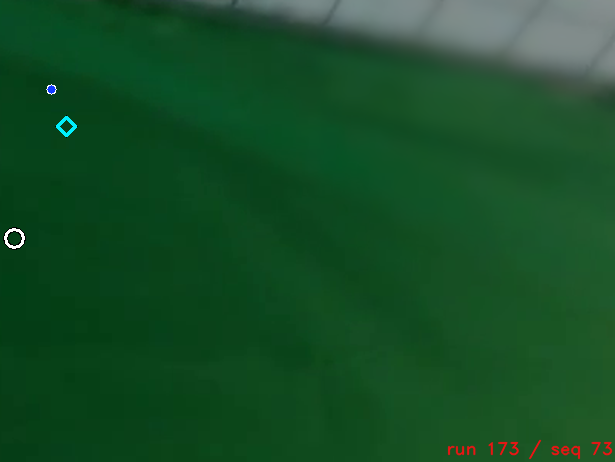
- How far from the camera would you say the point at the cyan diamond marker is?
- 619 mm
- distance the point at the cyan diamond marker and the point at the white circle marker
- 65 mm
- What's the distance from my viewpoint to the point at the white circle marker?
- 581 mm
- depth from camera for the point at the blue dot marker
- 626 mm
